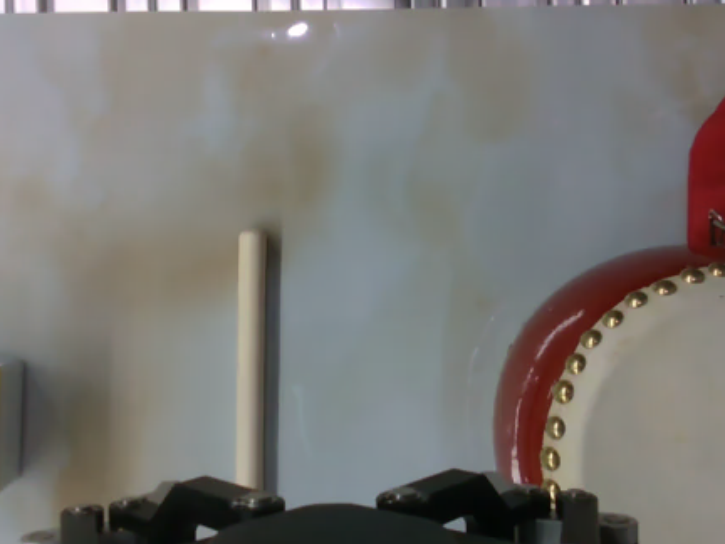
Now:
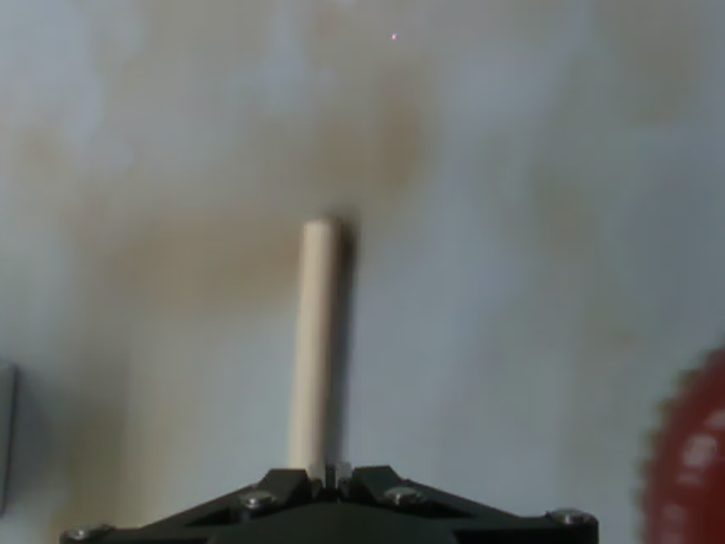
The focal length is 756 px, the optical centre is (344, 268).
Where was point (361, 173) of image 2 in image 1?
[279, 195]
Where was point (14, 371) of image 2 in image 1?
[22, 365]
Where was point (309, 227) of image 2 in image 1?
[243, 236]
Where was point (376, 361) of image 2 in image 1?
[300, 336]
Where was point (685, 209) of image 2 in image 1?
[521, 204]
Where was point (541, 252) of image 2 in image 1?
[417, 244]
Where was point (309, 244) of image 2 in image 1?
[243, 249]
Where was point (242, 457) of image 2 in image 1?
[202, 417]
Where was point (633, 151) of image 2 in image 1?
[480, 165]
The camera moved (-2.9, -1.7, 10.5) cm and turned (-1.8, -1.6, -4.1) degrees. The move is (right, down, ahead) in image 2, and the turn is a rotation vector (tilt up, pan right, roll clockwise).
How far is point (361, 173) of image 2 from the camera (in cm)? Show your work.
Same point in image 1: (279, 195)
Lens distortion: small
Corrected for the turn = (279, 195) rotated by (1.8, 1.6, 4.1) degrees = (306, 167)
Parallax in x = 306 - 361 = -55 px
Pixels from centre = 306 - 344 = -38 px
Depth = (focal length × move right - pixels from centre × move ahead) / parallax = (756 × (-2.9) - (-38) × 10.5) / (-55) = (-2192.4 - (-399)) / (-55) = -1793.4 / (-55) = 32.6 cm
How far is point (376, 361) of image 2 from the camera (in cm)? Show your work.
Same point in image 1: (300, 336)
Lens distortion: small
Corrected for the turn = (300, 336) rotated by (1.8, 1.6, 4.1) degrees = (317, 310)
Parallax in x = 317 - 376 = -59 px
Pixels from centre = 317 - 344 = -27 px
Depth = (focal length × move right - pixels from centre × move ahead) / parallax = (756 × (-2.9) - (-27) × 10.5) / (-59) = (-2192.4 - (-283.5)) / (-59) = -1908.9 / (-59) = 32.4 cm
